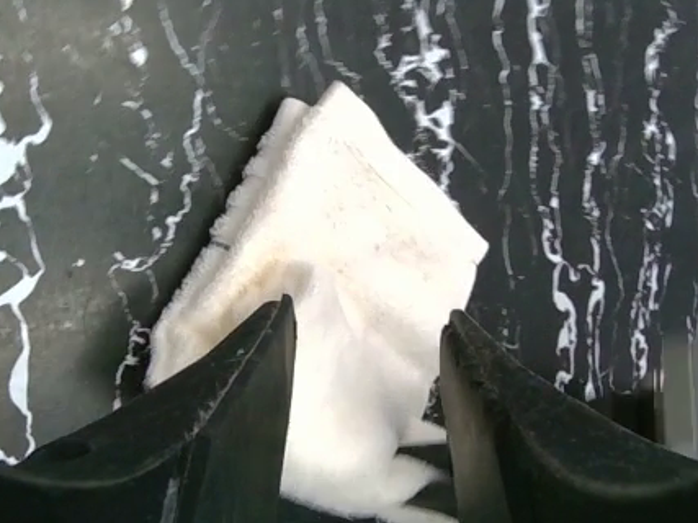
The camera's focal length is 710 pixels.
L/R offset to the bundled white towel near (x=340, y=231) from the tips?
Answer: left by 14 millimetres
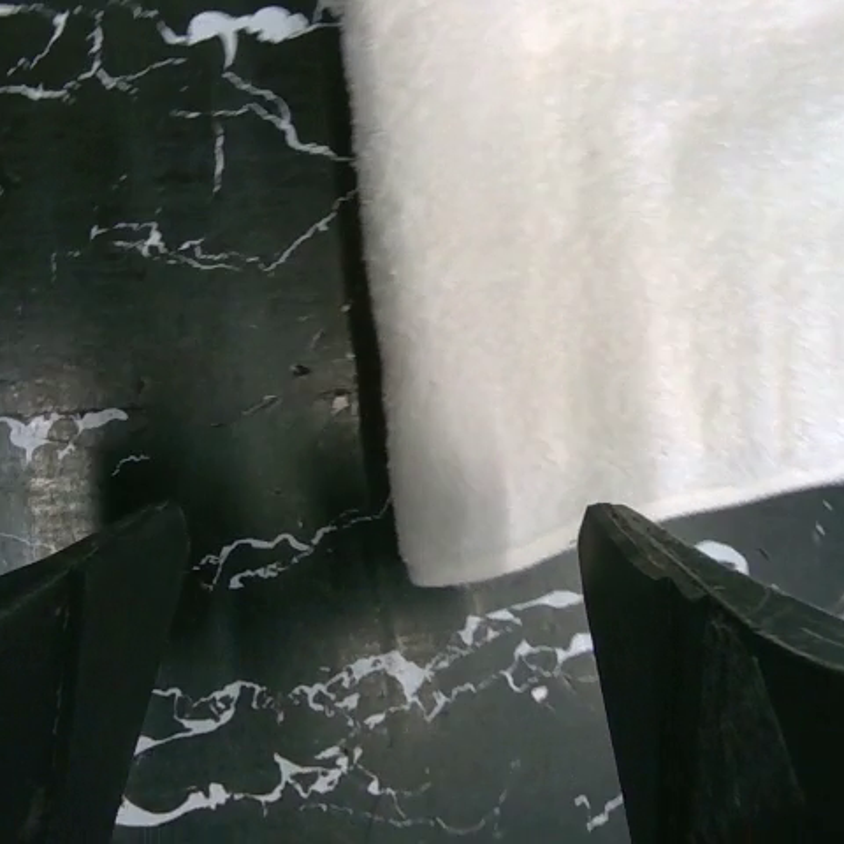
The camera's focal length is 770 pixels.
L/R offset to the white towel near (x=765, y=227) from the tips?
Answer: right by 106 millimetres
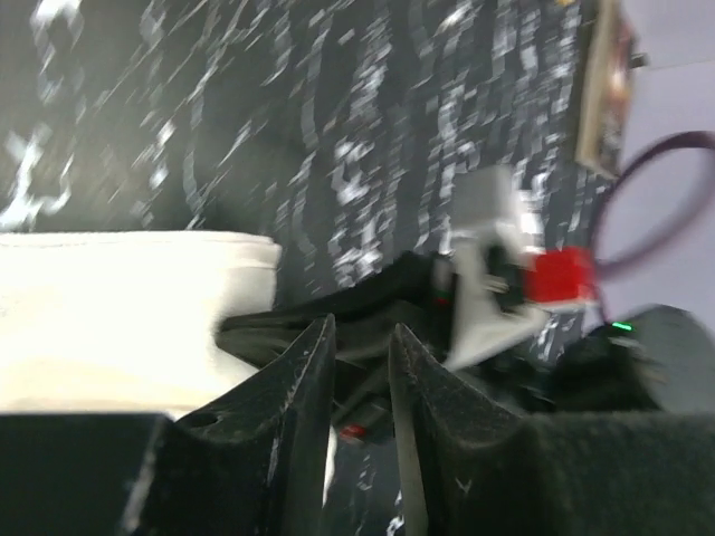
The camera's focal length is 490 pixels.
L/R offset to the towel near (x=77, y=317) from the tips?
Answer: left by 128 millimetres
